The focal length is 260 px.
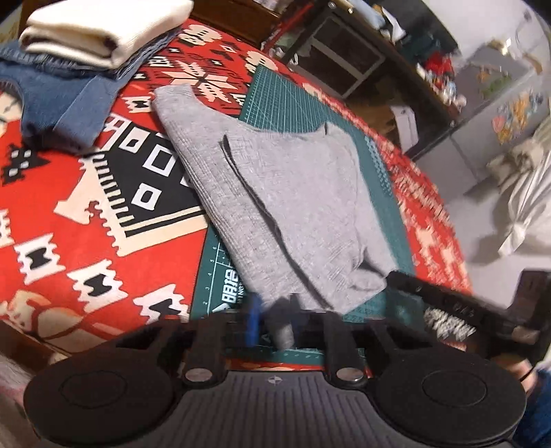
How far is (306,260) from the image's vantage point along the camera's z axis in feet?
0.641

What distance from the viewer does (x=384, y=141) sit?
57.8 cm

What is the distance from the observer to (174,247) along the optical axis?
164 mm

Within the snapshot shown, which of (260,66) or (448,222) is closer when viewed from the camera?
(260,66)

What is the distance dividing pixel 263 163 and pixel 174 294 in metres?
0.133

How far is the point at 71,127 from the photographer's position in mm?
118

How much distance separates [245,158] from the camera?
0.207 m

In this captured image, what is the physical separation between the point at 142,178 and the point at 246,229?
3.52 inches

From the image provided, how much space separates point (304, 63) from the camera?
1.301 m

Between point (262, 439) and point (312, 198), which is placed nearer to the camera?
point (262, 439)

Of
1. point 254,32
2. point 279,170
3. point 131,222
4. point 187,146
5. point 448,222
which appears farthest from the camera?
point 254,32

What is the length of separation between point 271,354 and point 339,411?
126 millimetres

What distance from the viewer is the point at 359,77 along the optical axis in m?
1.330

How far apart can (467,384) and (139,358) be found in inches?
3.65

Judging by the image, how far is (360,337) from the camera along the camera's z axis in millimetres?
91

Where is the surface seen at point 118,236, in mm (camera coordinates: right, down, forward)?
(-101, -2, 143)

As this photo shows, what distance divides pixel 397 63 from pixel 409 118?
34.4cm

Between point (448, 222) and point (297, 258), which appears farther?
point (448, 222)

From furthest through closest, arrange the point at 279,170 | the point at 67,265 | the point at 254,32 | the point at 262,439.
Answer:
the point at 254,32
the point at 279,170
the point at 67,265
the point at 262,439

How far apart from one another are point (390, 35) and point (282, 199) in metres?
1.393

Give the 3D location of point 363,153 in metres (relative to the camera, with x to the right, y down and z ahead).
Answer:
(0.163, -0.161, 0.435)

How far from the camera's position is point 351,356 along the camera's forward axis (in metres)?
0.069

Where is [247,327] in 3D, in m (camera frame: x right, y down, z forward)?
(-0.011, 0.036, 0.101)
